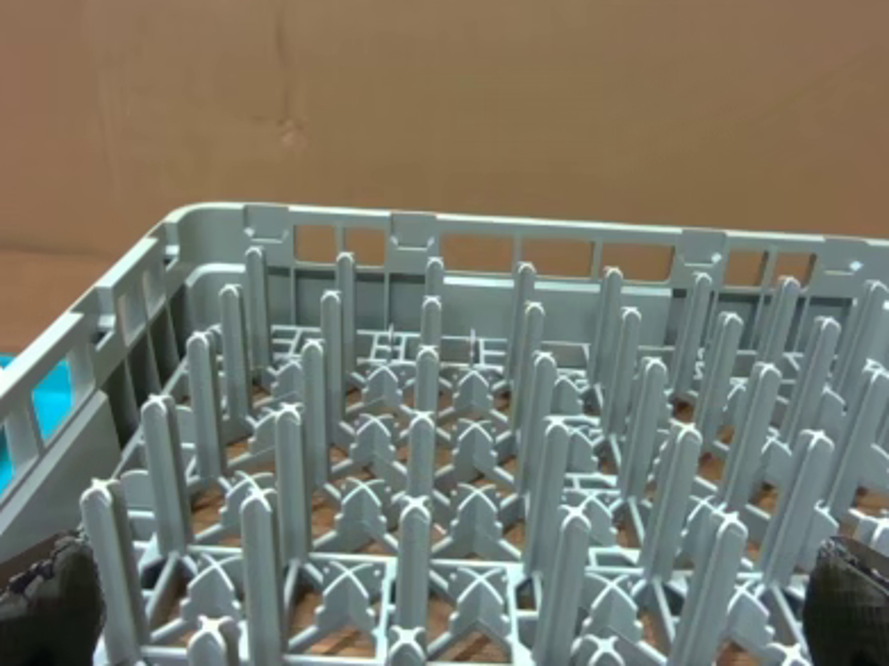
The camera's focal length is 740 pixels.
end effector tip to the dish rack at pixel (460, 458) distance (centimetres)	28.7
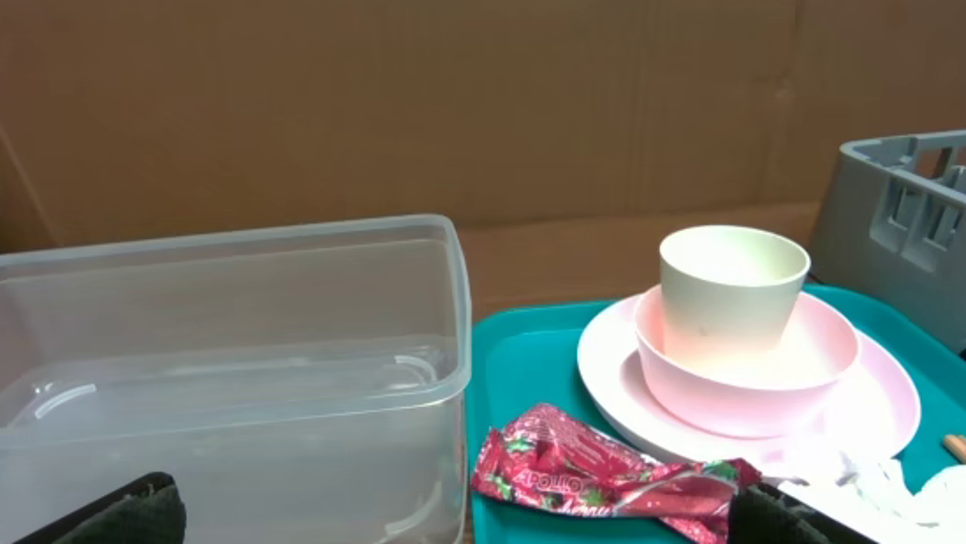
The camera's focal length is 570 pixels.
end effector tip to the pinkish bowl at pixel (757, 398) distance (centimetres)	24.1
